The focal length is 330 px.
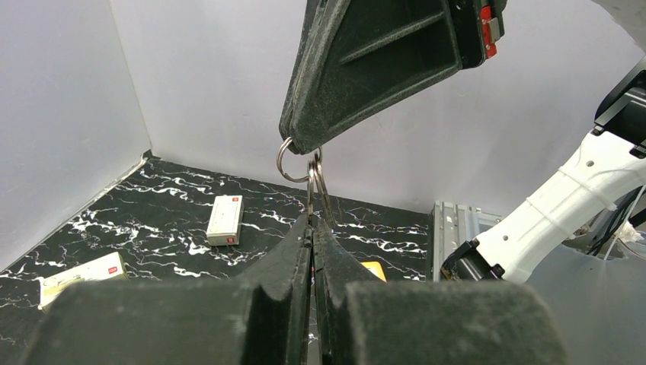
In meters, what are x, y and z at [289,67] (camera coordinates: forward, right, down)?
(0.647, -0.055, -0.233)

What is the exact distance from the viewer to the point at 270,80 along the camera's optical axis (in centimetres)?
67.3

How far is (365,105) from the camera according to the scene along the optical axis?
0.132 m

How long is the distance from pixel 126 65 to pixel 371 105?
2.684ft

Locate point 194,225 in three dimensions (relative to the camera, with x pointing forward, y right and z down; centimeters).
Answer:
(66.6, -24.8, 8.1)

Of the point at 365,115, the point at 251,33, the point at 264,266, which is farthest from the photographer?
the point at 251,33

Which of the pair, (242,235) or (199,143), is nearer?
(242,235)

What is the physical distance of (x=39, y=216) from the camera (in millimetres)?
629

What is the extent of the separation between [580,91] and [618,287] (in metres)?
0.347

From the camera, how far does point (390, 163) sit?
2.312ft

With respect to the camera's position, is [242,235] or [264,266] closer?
[264,266]

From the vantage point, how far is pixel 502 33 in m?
0.137

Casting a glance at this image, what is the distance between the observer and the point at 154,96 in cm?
78.7

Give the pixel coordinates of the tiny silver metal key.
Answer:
(311, 196)

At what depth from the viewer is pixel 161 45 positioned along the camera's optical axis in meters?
0.704

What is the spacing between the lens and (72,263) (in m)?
0.580

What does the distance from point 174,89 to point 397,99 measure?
74.4cm

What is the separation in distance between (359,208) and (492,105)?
324mm
